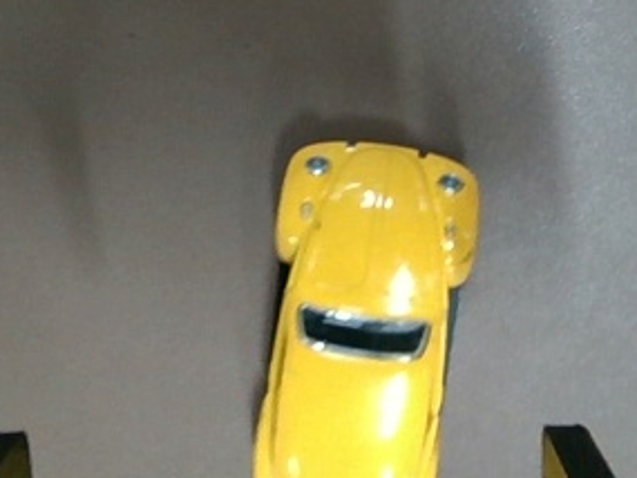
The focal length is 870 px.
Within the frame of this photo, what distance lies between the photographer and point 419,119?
0.211m

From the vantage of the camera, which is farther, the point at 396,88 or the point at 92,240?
the point at 92,240

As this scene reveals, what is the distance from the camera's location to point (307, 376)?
191 mm

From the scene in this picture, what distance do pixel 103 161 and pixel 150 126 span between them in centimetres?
1.6

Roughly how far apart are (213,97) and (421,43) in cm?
5.3

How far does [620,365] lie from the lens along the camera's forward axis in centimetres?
22.7

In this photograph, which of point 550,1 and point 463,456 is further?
point 463,456

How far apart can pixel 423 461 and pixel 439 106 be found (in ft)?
0.270

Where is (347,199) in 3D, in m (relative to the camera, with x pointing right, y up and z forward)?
(0.006, 0.009, 0.186)

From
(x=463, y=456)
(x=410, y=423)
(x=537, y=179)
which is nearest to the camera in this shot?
(x=410, y=423)

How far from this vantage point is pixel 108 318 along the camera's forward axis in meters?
0.237

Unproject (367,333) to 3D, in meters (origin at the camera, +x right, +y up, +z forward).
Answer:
(0.010, -0.019, 0.186)

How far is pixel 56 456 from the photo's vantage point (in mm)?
253

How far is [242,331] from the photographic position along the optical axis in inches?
9.23

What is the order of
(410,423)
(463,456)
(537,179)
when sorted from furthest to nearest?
(463,456) → (537,179) → (410,423)

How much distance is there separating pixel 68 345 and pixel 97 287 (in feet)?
0.063

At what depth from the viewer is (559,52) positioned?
0.661ft

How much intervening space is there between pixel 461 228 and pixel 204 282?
7.5 cm

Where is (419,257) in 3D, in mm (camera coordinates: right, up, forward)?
(21, -4, 185)

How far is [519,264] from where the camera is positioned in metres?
0.220

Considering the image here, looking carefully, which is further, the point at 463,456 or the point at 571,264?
the point at 463,456

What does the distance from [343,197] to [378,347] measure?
32 mm

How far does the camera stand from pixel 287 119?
0.214 meters
